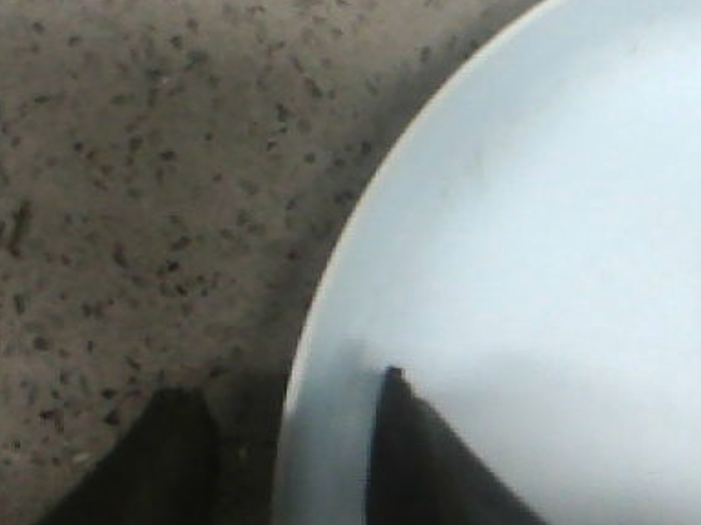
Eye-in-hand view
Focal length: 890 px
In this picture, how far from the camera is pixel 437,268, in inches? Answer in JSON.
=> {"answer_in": 5.4}
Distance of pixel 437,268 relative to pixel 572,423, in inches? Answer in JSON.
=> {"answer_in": 1.3}
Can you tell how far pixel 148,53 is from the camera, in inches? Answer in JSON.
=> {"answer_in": 5.5}
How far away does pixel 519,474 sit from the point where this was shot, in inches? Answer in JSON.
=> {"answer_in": 5.4}
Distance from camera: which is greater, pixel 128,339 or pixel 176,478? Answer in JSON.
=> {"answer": "pixel 128,339"}
